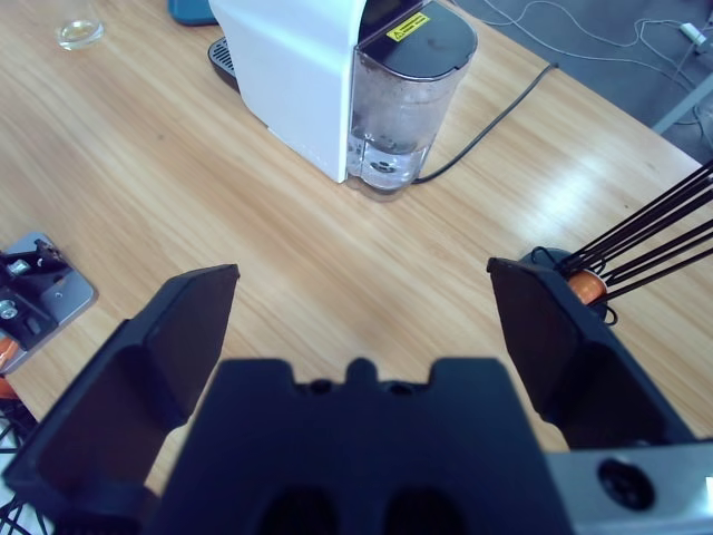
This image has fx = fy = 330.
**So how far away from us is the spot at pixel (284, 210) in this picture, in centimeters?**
approx. 38.9cm

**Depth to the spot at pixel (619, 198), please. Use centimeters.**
approx. 44.6cm

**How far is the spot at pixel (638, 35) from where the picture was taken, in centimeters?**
approx. 189.7cm

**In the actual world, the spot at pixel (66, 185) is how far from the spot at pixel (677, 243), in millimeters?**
approx. 605mm

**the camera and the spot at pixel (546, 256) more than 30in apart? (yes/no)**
no

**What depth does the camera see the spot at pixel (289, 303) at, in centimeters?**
approx. 34.9cm

